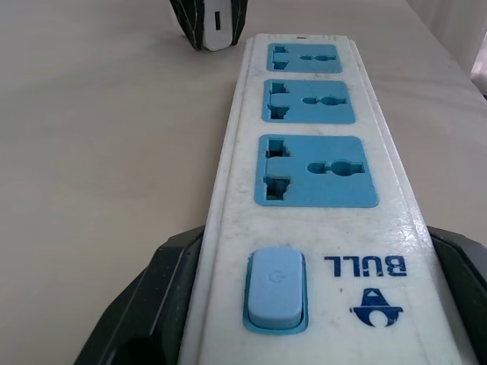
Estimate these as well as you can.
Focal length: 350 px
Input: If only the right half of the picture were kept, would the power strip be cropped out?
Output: no
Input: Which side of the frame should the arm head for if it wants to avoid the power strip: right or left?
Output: left
